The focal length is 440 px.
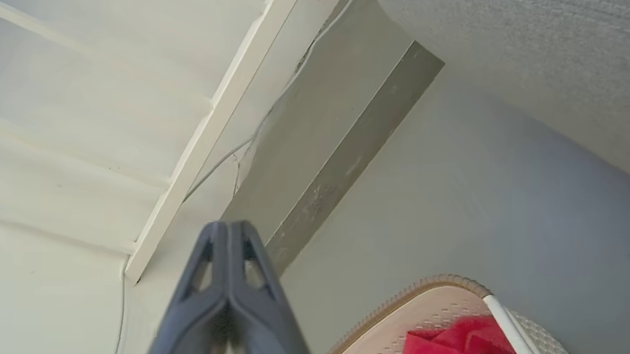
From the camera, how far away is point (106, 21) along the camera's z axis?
31.91 inches

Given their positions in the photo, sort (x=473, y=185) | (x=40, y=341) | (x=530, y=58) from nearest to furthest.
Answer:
(x=530, y=58), (x=473, y=185), (x=40, y=341)

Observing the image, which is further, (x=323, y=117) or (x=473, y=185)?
(x=323, y=117)

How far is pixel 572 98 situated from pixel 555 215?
29.0 centimetres

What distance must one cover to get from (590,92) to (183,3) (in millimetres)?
775

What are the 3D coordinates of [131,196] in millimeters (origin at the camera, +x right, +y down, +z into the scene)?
(-415, 44, 950)

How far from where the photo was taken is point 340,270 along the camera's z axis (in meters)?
0.73

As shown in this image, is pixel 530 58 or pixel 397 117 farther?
pixel 397 117

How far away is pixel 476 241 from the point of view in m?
0.57

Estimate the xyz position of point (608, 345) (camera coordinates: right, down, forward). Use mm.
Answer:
(250, 146, 426)

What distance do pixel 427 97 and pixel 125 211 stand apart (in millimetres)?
656

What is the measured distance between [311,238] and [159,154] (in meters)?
0.44

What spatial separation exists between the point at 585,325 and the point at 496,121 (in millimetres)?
259

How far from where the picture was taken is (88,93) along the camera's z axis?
88.1 centimetres

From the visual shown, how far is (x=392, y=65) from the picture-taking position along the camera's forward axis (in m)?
0.70

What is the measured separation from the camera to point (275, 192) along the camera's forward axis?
84.7 cm

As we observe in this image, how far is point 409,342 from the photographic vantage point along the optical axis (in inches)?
17.70

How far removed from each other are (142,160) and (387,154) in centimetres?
57.3

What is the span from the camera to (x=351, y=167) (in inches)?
30.23

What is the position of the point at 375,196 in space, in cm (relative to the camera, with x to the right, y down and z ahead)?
(9.2, 3.2, 72.9)

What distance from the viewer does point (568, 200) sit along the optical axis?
1.653ft

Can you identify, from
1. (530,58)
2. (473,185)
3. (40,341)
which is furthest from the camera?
(40,341)
